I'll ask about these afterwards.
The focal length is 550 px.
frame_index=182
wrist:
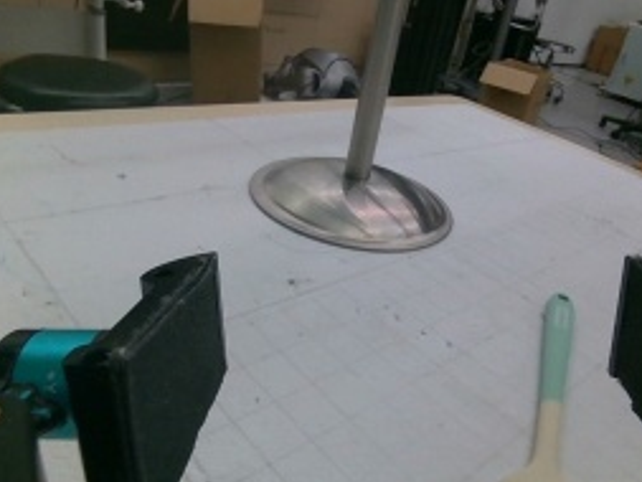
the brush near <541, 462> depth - 0.212 m
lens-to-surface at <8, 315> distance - 0.245 m
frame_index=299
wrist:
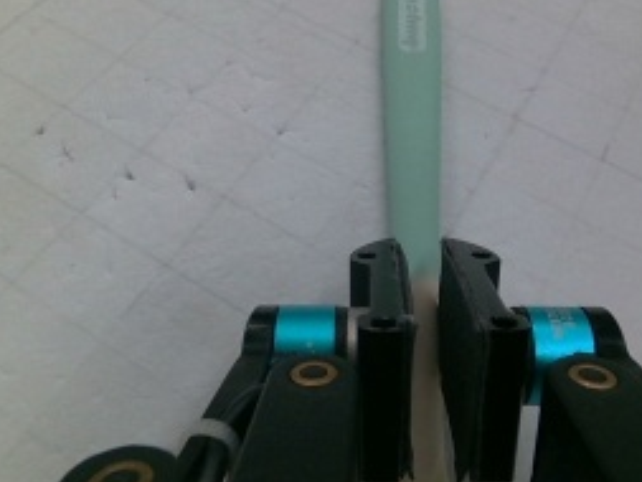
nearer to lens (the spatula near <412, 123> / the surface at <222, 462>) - the surface at <222, 462>
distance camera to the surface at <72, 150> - 0.134 m
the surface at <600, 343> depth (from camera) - 0.071 m
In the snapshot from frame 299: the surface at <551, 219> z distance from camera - 0.125 m
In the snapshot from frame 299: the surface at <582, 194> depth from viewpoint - 0.128 m
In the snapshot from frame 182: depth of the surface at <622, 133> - 3.350 m
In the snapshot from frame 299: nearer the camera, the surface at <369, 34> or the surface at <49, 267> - the surface at <49, 267>
